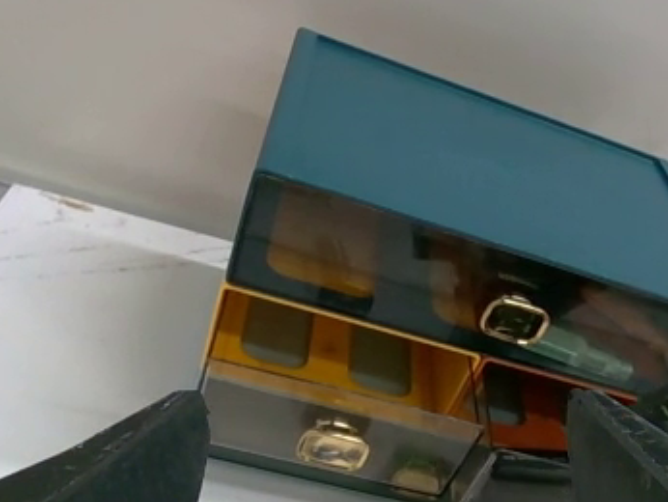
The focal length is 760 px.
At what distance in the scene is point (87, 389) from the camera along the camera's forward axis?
550 mm

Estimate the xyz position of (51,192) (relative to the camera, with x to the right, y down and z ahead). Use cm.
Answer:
(-25.9, -5.2, 73.4)

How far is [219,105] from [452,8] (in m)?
0.22

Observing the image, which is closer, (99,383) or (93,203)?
(99,383)

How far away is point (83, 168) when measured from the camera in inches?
29.69

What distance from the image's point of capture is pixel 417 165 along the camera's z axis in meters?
0.47

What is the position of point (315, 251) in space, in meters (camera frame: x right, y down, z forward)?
(-0.009, 0.001, 0.425)

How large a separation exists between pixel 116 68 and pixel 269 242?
1.145 feet

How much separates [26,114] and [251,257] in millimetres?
398

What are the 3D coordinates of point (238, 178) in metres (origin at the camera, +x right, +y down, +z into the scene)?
(-0.090, -0.068, 0.749)

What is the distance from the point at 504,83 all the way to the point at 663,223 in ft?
0.73

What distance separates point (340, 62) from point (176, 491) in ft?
1.52

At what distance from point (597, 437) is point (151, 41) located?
24.86 inches

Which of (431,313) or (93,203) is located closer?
(431,313)

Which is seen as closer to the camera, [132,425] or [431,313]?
[132,425]

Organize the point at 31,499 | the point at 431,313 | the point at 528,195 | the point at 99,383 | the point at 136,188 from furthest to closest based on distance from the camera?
the point at 136,188 > the point at 99,383 > the point at 528,195 > the point at 431,313 > the point at 31,499

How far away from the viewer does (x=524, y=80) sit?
67.8 cm

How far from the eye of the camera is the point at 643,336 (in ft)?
1.46

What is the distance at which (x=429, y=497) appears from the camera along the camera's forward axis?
20.73 inches

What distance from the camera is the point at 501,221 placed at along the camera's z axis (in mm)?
439

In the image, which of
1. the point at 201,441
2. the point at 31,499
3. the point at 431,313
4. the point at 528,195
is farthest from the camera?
the point at 528,195

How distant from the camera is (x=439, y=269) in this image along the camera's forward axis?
0.42 metres

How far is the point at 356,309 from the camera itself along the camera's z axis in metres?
0.45
